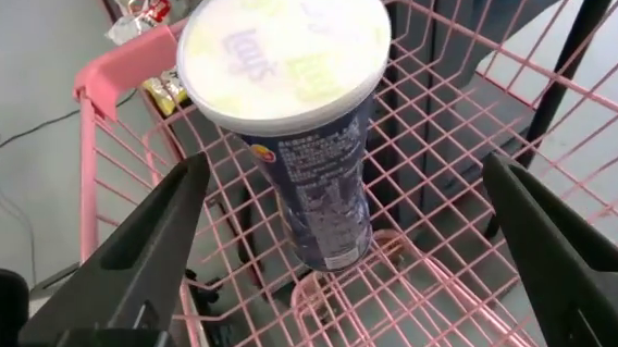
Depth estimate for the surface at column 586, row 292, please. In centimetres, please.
approximately 7.2 cm

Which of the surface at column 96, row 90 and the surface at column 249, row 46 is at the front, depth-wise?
the surface at column 249, row 46

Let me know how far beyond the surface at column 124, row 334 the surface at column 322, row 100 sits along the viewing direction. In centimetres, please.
approximately 5.3 cm

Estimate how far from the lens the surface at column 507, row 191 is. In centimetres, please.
approximately 10.6 cm

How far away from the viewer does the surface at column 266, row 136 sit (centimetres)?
approximately 12.3 cm

